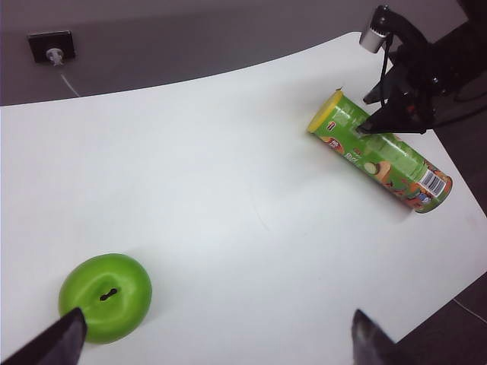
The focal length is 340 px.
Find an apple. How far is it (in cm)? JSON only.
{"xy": [109, 287], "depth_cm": 30.9}
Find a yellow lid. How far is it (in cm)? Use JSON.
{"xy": [329, 106], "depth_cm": 47.1}
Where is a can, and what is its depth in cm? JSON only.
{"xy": [381, 155], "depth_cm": 47.5}
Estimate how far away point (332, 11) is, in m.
1.115
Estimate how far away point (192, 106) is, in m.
0.477
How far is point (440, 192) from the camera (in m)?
0.482
